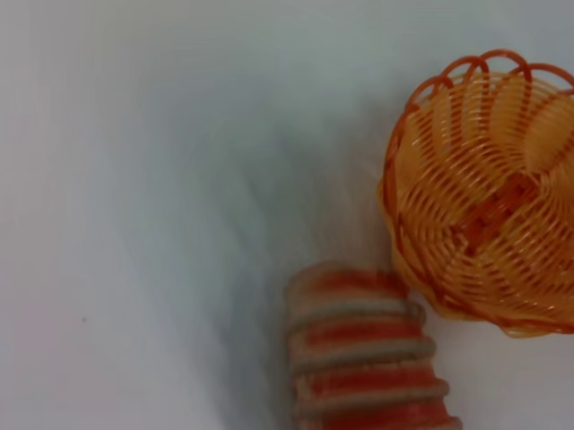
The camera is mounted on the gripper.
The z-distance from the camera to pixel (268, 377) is 219 millimetres.
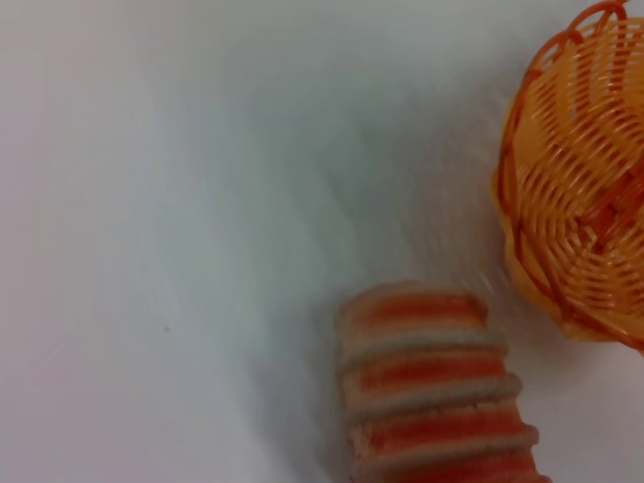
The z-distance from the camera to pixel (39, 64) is 231 millimetres.
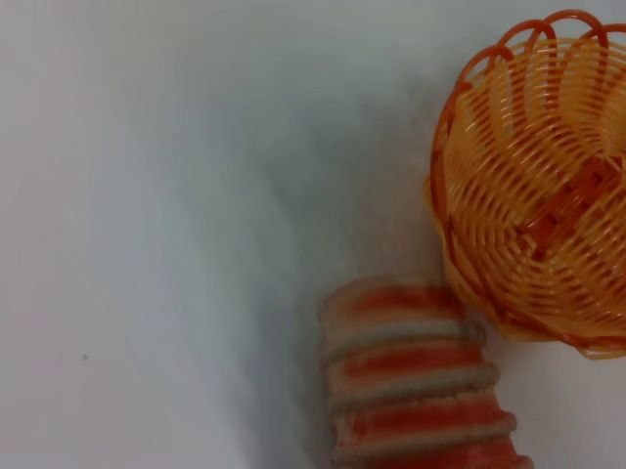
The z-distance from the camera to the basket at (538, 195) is 258 millimetres.
